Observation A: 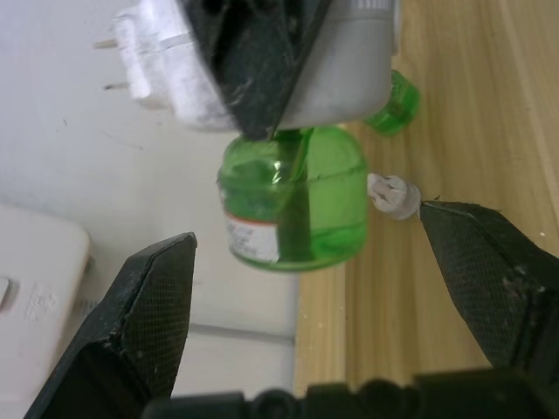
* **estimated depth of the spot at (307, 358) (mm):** 256
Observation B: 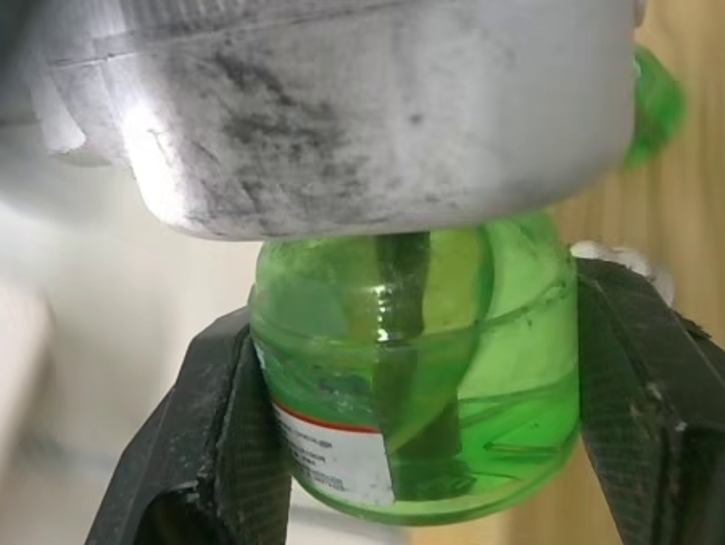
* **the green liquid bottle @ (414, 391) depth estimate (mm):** 70
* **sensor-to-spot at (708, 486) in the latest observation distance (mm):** 62
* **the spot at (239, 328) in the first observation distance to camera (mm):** 302
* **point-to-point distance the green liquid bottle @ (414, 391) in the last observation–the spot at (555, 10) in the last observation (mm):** 41
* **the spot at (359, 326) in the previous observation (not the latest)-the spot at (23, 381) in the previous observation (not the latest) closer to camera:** spot at (23, 381) in the previous observation (not the latest)
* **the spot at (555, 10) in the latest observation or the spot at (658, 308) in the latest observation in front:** spot at (555, 10) in the latest observation
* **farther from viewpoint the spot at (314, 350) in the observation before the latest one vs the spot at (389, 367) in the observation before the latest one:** spot at (314, 350) in the observation before the latest one
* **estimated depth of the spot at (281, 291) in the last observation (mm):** 74
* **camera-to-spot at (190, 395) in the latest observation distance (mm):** 72
